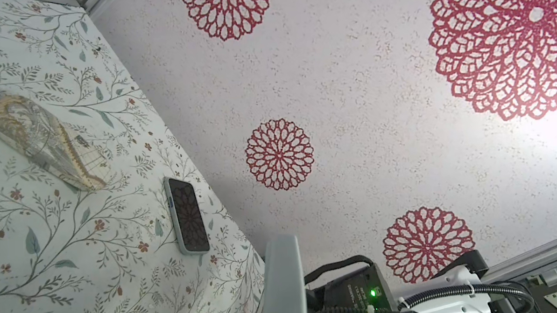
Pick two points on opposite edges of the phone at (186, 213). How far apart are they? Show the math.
Actual span ≈ 14.2 cm
Edges: (178, 180), (196, 254)
Span in pixels = √((196 − 178)² + (254 − 180)²) = 76 px
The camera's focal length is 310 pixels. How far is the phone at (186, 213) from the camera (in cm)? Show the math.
Depth = focal length × actual span ÷ span in pixels = 310 × 14.2 ÷ 76 = 57.9 cm
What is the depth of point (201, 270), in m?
0.569
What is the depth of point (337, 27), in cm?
66.5
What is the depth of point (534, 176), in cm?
68.5
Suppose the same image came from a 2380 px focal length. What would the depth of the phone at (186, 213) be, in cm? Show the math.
Depth = focal length × actual span ÷ span in pixels = 2380 × 14.2 ÷ 76 = 444.7 cm
